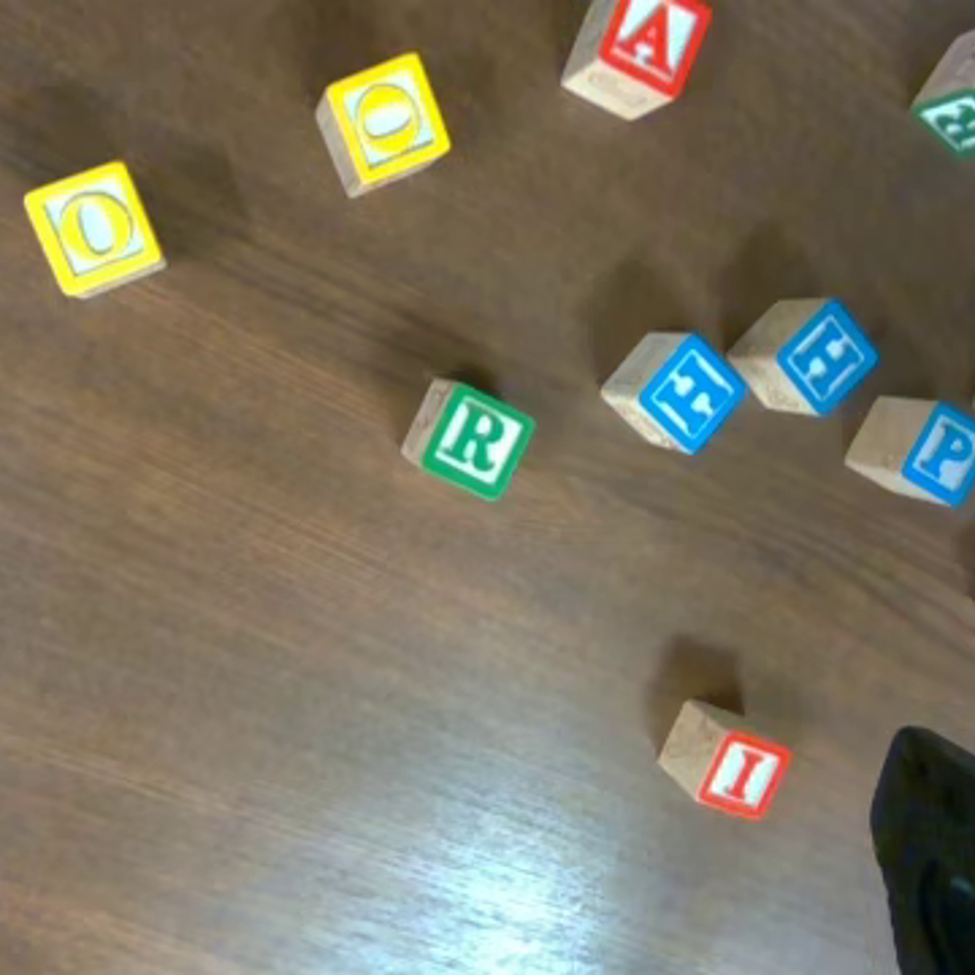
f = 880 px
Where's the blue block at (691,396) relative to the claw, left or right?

Right, that's it.

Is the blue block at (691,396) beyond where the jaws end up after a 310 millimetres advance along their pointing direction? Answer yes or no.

no

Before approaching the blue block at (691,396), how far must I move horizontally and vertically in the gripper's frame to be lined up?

Go 103 millimetres right and 31 millimetres down.

